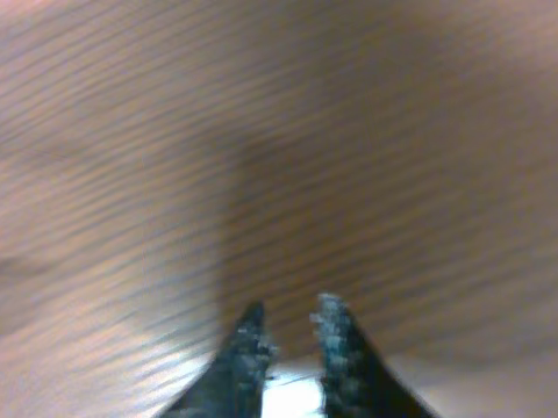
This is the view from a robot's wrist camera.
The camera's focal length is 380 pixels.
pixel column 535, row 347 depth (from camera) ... 11.1 cm
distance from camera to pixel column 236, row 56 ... 12.7 cm
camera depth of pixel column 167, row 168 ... 12.7 cm
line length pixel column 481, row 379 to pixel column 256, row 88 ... 11.5 cm
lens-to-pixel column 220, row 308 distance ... 12.2 cm
